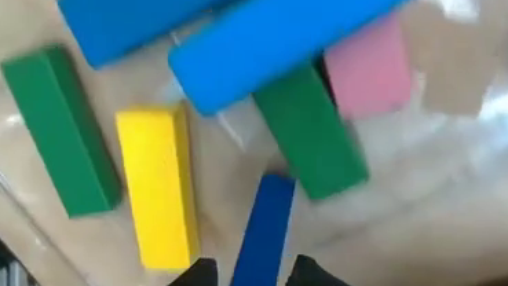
Of the pink bar and the green block located at <41, 79>, the camera is farther from the green block.
For the green block located at <41, 79>, the width is 0.028 meters.
The green block located at <41, 79> and the pink bar located at <366, 61> are 0.129 meters apart.
